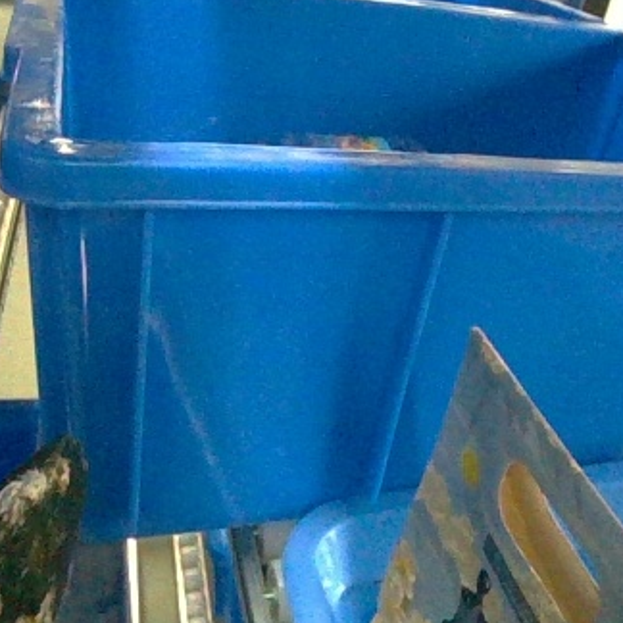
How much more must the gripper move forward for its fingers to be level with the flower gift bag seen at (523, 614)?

1.8 inches

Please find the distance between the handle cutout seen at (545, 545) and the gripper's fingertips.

3.9 inches

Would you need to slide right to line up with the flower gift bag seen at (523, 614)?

yes

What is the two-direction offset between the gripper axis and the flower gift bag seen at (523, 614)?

right: 1.4 inches / down: 3.7 inches

